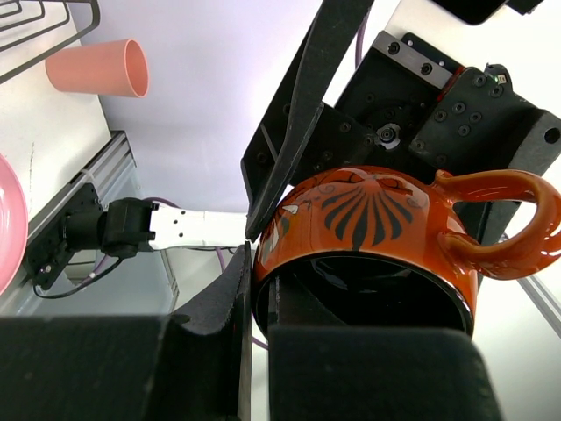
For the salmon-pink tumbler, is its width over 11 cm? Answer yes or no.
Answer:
no
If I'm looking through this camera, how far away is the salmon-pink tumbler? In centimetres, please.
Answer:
50.4 cm
